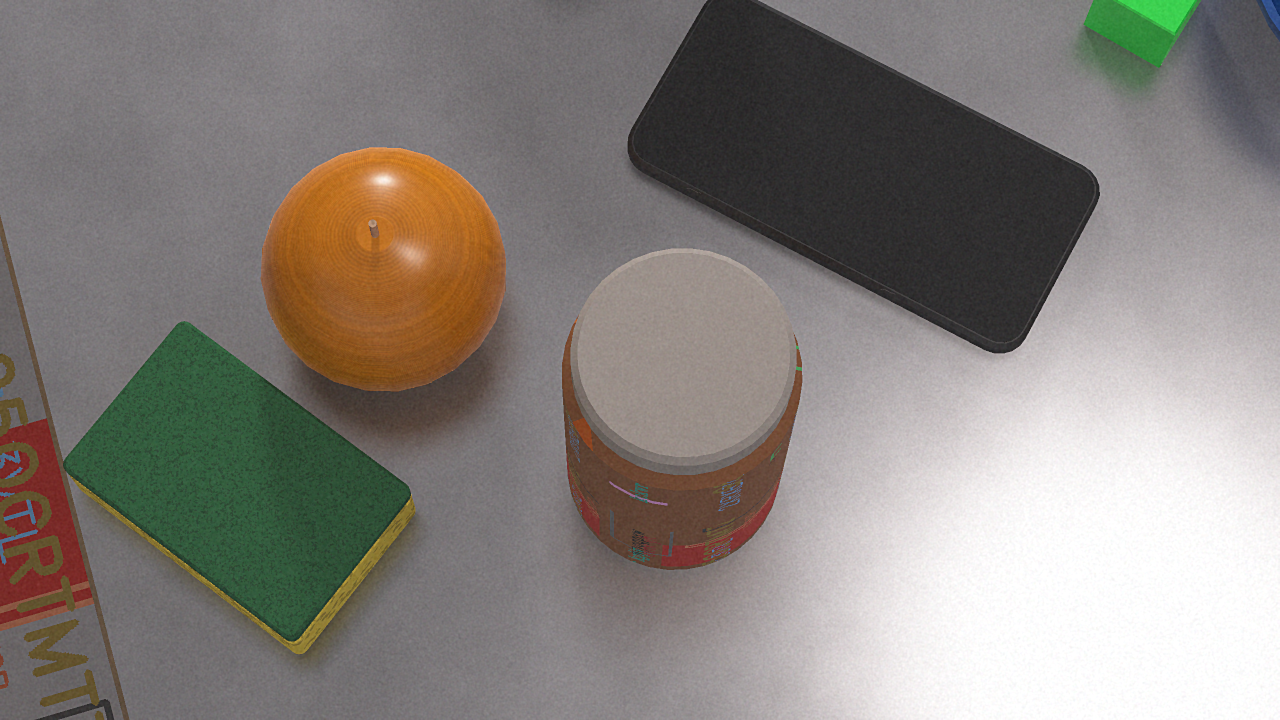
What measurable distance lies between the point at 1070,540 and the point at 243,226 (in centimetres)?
29.2

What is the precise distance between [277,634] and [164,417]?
0.255 ft

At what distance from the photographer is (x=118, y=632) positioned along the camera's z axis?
2.996 feet

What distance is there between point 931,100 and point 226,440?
10.27 inches

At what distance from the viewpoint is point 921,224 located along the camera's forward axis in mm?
945

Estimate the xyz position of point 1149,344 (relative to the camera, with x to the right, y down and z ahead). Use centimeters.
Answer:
(16.8, -0.5, 94.3)

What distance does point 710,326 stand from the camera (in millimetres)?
802

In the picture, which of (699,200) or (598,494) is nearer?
(598,494)

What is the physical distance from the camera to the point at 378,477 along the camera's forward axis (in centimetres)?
89.8

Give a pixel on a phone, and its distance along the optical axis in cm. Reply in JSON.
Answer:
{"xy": [864, 171], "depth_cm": 95.0}

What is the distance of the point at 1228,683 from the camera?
2.993 ft

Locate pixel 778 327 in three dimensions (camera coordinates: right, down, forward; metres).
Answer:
(0.039, -0.009, 0.802)

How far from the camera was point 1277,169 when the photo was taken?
96.1 cm

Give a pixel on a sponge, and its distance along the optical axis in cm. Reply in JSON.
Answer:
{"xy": [241, 486], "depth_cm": 89.7}

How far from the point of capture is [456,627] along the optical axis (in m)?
0.92

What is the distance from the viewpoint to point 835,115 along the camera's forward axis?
95.6 cm

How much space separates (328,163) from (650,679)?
193mm

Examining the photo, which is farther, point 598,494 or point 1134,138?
point 1134,138

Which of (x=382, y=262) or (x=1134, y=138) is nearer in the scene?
(x=382, y=262)
